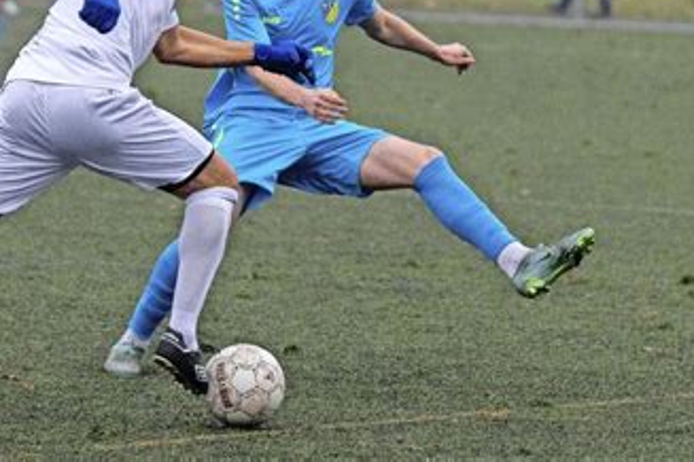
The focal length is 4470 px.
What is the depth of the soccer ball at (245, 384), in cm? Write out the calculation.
Endpoints: (245, 343), (245, 426)
True span ≈ 23.0 cm
Apparent span = 426 - 343 = 83 px
Depth = focal length · true span / apparent span = 4470 · 23.0 / 83 = 1238.7 cm
